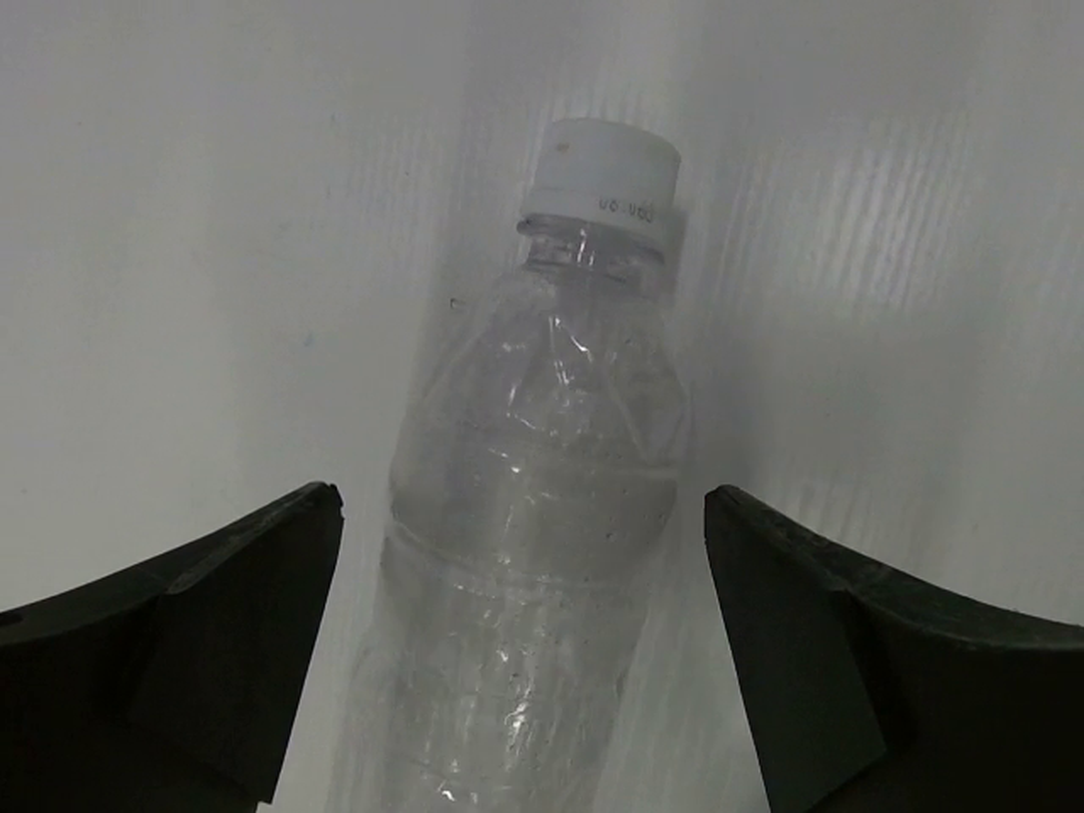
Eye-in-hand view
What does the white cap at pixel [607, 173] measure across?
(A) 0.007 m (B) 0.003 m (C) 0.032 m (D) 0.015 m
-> C
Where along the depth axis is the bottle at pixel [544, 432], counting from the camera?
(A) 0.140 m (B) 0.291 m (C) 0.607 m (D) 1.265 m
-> A
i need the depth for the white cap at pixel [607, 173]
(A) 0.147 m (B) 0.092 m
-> A
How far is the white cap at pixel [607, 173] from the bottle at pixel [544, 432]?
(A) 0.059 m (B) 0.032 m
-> A
